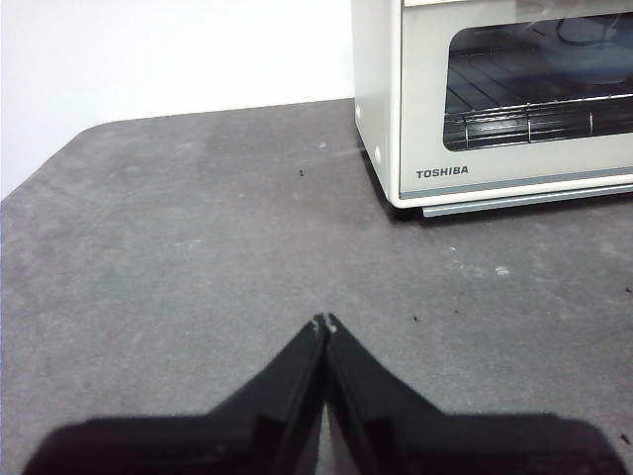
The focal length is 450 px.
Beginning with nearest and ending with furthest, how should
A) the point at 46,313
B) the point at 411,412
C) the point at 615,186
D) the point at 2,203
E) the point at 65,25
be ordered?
the point at 411,412 → the point at 46,313 → the point at 615,186 → the point at 2,203 → the point at 65,25

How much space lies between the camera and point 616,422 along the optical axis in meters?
0.225

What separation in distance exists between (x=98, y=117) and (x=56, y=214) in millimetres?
311

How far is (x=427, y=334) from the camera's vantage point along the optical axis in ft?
0.936

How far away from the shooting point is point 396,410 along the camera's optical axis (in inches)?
3.08

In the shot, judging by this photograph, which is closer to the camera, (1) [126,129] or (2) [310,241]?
(2) [310,241]

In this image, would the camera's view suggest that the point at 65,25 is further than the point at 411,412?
Yes

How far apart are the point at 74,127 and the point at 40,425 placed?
1.972 feet

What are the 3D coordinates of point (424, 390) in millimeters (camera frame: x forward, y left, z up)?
(252, -56, -85)

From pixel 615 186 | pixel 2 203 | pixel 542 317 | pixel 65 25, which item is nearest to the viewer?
pixel 542 317

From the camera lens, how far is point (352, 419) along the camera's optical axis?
8.0cm

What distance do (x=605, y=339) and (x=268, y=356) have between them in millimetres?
204

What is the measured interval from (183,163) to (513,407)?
462 millimetres

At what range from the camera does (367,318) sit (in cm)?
30.3

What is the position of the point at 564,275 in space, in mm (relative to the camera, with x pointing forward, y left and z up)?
(322, -171, -27)

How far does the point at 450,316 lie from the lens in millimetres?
298

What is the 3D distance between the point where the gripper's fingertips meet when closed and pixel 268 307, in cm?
20.3

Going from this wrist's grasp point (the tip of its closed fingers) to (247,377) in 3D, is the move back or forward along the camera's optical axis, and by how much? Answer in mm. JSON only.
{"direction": "forward", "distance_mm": 147}

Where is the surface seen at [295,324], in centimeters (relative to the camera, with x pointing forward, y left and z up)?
(30.5, 1.9, -5.8)

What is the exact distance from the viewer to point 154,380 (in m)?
0.275

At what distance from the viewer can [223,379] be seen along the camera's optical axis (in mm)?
271

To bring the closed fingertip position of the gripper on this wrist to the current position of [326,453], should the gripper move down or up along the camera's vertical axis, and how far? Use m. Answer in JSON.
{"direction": "down", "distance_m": 0.079}

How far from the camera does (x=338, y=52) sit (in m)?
0.705

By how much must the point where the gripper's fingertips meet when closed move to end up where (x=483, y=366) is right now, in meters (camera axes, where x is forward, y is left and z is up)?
(0.138, -0.091, -0.045)

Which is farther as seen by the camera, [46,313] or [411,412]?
[46,313]

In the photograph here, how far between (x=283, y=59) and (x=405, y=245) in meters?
0.457

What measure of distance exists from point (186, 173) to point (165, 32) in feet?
0.894
